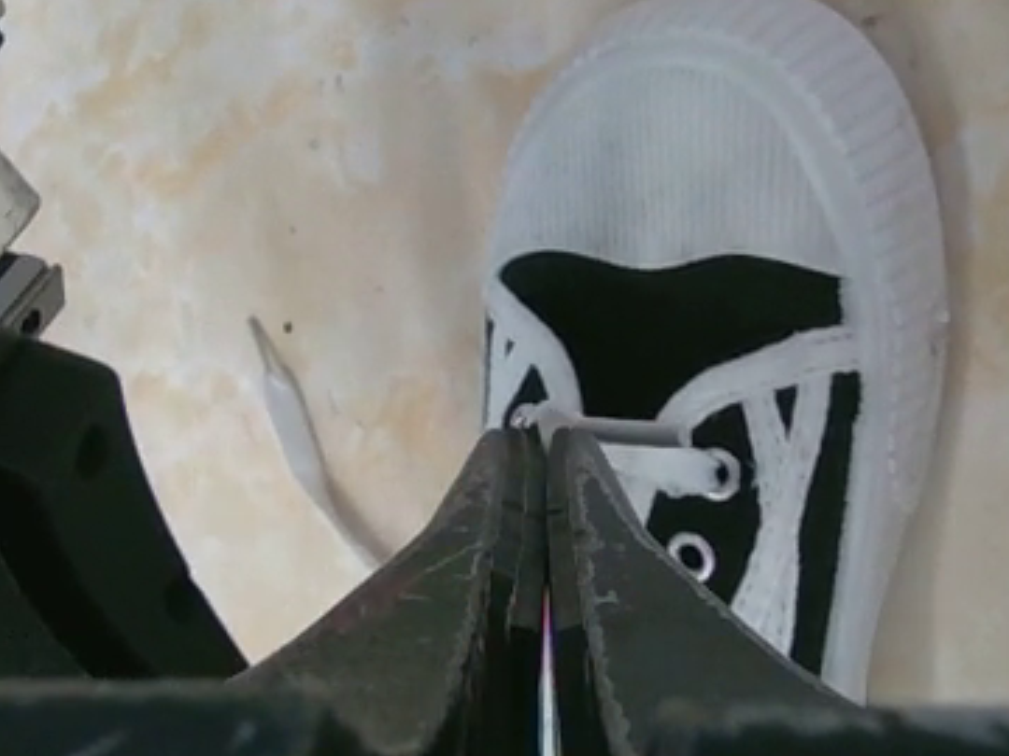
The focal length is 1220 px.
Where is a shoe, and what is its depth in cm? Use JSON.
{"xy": [718, 236], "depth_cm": 20.7}
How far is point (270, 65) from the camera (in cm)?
33.0
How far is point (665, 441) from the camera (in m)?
0.208
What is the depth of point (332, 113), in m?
0.318
